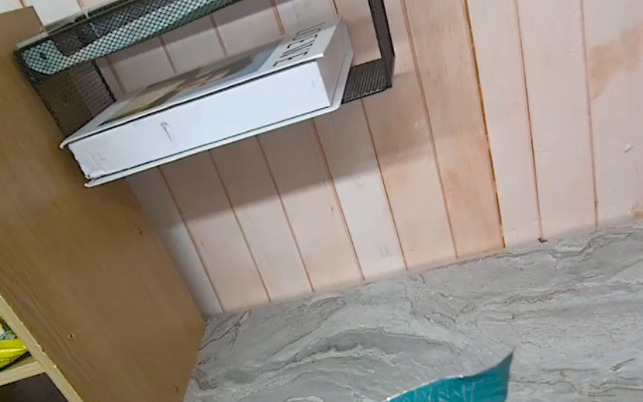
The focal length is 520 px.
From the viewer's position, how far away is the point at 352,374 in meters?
0.551

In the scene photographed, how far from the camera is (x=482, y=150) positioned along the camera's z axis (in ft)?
2.065

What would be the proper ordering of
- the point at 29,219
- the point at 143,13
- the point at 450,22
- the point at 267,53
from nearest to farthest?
the point at 29,219
the point at 143,13
the point at 267,53
the point at 450,22

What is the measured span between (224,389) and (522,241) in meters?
0.414

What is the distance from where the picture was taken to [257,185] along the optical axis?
2.275ft

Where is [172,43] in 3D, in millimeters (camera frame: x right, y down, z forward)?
(-164, -160, 647)

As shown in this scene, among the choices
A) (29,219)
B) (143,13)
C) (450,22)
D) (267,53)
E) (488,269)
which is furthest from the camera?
(488,269)

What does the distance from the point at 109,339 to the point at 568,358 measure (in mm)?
443

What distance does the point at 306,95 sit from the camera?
0.480 meters

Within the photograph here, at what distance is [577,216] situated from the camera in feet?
2.092

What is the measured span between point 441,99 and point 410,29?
0.259 ft

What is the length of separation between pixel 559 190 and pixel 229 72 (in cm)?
40.5

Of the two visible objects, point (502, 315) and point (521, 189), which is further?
point (521, 189)

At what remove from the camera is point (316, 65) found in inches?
18.40

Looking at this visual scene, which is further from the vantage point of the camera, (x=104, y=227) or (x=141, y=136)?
(x=104, y=227)

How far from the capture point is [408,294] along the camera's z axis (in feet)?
2.113

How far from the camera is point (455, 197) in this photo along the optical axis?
2.152 ft

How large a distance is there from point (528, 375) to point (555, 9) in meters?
0.360

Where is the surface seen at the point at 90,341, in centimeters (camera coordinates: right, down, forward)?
(-20.9, 12.3, 48.8)

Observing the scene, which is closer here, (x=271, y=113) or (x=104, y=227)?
(x=271, y=113)

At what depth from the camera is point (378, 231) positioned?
689 millimetres

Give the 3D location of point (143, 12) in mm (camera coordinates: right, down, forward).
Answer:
(-149, -146, 498)

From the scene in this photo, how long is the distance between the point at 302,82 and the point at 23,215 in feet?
0.832
